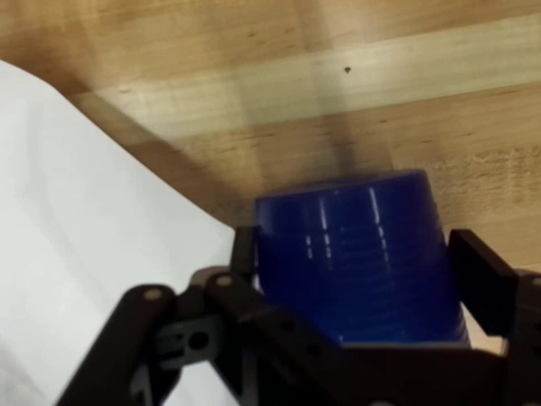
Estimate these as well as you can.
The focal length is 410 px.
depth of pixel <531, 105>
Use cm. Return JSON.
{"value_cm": 17.1}

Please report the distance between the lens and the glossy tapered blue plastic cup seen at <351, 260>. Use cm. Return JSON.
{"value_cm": 13.5}

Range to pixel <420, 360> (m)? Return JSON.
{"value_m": 0.090}

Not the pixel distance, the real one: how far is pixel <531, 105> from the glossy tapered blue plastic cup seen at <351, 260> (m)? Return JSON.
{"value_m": 0.108}

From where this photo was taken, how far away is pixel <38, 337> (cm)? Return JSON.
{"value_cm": 21.8}

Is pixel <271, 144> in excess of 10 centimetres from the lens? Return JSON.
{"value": true}

